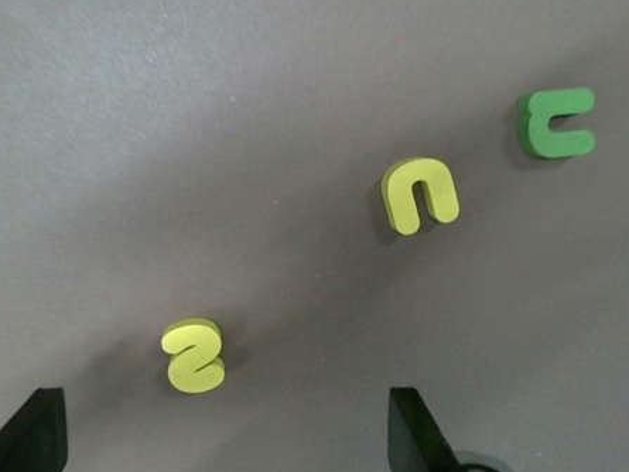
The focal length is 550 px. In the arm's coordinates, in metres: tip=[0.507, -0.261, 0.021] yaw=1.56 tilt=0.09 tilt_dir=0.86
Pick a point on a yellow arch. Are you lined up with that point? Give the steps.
Yellow arch: pixel (426, 171)
Where the gripper would land: (228, 359)
Error right in the image ≈ 0.068 m
Error up in the image ≈ 0.065 m
Image right, in the arm's axes = (cos(yaw), sin(yaw)) = (cos(1.56), sin(1.56)) = (0.011, 1.000)
Image up, in the arm's axes = (-sin(yaw), cos(yaw)) = (-1.000, 0.011)
Move = error right · image right + error up · image up = 0.068 · (0.011, 1.000) + 0.065 · (-1.000, 0.011) = (-0.064, 0.069) m
New position = tip + move = (0.507, -0.261) + (-0.064, 0.069) = (0.443, -0.192) m
Length of the move = √((-0.064)² + 0.069²) = 0.094 m
Lined up (within 0.02 m)? 0.094 ≥ 0.02, so no
